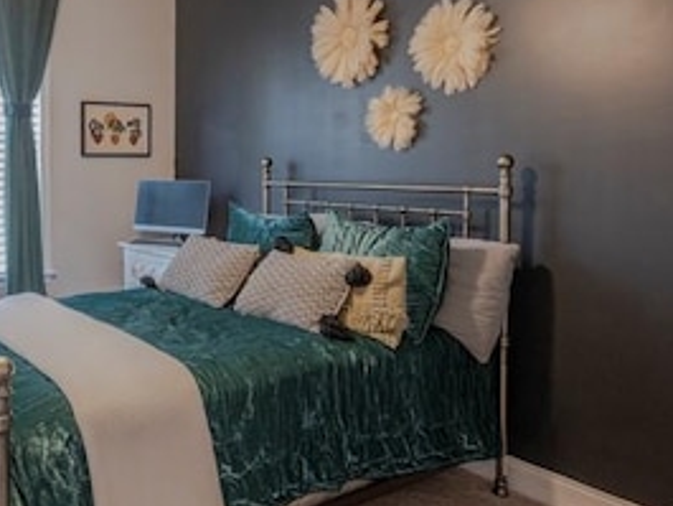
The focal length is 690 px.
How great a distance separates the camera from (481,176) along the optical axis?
3.20m

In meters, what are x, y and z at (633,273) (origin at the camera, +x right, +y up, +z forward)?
(1.01, -0.05, 2.84)

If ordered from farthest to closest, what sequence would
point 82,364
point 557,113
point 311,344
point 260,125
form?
point 260,125, point 557,113, point 311,344, point 82,364

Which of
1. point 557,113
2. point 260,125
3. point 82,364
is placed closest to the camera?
point 82,364

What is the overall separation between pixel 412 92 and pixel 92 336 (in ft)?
6.28

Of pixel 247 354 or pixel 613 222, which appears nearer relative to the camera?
pixel 247 354

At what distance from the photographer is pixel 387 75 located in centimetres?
348

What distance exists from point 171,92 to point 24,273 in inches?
67.1

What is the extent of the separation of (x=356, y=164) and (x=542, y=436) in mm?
1473

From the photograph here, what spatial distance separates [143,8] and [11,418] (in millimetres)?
3636

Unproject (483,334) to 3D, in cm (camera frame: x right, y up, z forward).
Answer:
(52, -29, 289)

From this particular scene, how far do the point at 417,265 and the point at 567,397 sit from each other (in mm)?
778

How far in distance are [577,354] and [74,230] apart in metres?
2.97

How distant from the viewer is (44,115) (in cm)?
408

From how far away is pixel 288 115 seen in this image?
400cm

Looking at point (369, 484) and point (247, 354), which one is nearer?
point (247, 354)

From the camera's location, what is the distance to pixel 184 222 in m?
4.13

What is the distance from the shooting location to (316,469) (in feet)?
7.85

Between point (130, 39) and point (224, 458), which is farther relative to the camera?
point (130, 39)

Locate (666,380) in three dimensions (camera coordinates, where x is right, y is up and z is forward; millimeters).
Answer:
(1084, -416, 2796)

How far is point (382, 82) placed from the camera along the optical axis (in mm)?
3499

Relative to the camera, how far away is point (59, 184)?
4.21 m

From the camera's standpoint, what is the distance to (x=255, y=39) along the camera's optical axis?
163 inches
